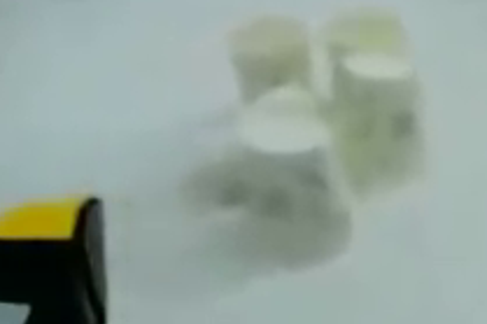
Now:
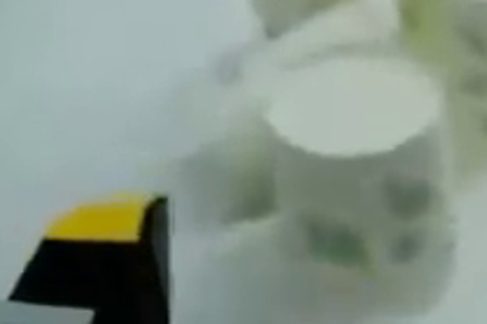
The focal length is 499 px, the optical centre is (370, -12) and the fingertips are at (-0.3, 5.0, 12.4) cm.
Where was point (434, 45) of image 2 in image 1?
[343, 106]
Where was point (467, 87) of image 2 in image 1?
[357, 134]
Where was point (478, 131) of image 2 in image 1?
[368, 161]
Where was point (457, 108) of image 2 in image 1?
[349, 148]
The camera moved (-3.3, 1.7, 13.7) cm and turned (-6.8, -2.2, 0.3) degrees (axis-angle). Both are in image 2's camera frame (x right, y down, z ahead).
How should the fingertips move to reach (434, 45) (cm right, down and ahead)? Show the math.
Match in image 1: (343, 106)
Lens distortion: small
Corrected for the turn = (343, 106) rotated by (6.8, 2.2, -0.3) degrees = (363, 45)
Parallax in x = 363 − 434 = -71 px
Pixels from centre = 363 − 370 = -7 px
Depth = (focal length × move right − pixels from centre × move ahead) / parallax = (499 × (-3.3) − (-7) × 13.7) / (-71) = (-1646.7 − (-95.9)) / (-71) = -1550.8 / (-71) = 21.8 cm
Right of the camera = (x − centre x) × depth / focal length = (434 − 370) × 21.8 / 499 = 2.8 cm
Down from the camera = (y − centre y) × depth / focal length = (45 − (-12)) × 21.8 / 499 = 2.5 cm
From the fingertips = (right, down, depth) − fingertips = (2.8, 2.5, 21.8) − (-0.3, 5.0, 12.4) = (3.1, -2.5, 9.4) cm
Is that point where the fingertips would close? no
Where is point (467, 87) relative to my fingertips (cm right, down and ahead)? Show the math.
Match in image 1: (357, 134)
Lens distortion: small
Corrected for the turn = (357, 134) rotated by (6.8, 2.2, -0.3) degrees = (377, 72)
Parallax in x = 377 − 467 = -90 px
Pixels from centre = 377 − 370 = 7 px
Depth = (focal length × move right − pixels from centre × move ahead) / parallax = (499 × (-3.3) − 7 × 13.7) / (-90) = (-1646.7 − 95.9) / (-90) = -1742.6 / (-90) = 19.4 cm
Right of the camera ≈ 3.8 cm
Down from the camera ≈ 4.0 cm
From the fingertips = (right, down, depth) − fingertips = (3.8, 4.0, 19.4) − (-0.3, 5.0, 12.4) = (4.1, -1.0, 7.0) cm
Is that point where the fingertips would close? no
